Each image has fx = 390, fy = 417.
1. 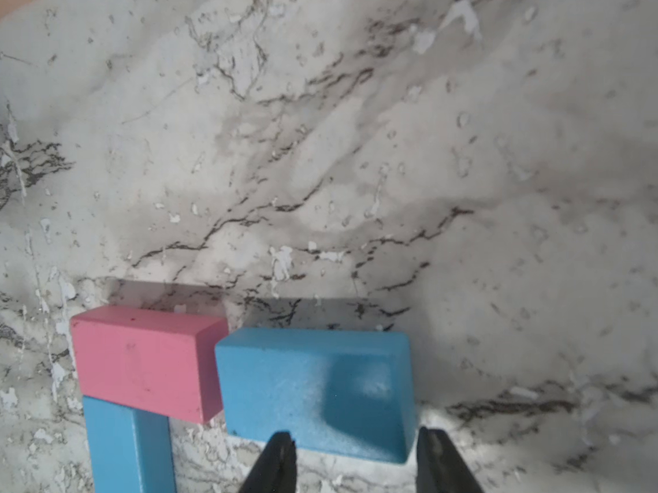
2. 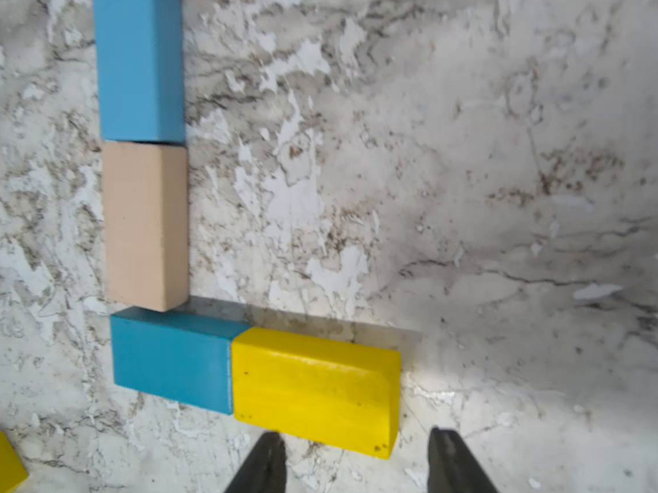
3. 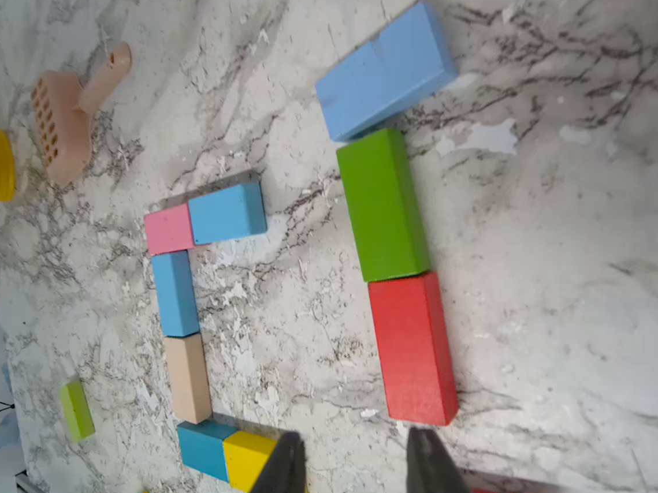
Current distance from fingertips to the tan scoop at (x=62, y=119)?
Approx. 39.3 centimetres

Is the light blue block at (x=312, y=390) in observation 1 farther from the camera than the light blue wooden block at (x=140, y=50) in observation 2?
No

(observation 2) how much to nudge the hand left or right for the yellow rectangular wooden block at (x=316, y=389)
1.1 centimetres left

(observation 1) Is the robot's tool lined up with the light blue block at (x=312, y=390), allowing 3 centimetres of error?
Yes

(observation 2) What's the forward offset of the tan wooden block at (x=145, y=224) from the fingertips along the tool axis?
Approx. 7.0 centimetres

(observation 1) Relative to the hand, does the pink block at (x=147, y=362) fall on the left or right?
Left

